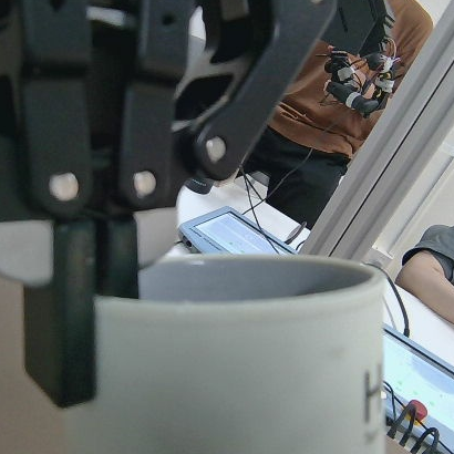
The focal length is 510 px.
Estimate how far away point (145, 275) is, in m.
0.17
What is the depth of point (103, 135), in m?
0.12
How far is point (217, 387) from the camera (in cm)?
10.9
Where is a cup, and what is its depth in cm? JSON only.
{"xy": [241, 363], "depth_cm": 10.9}
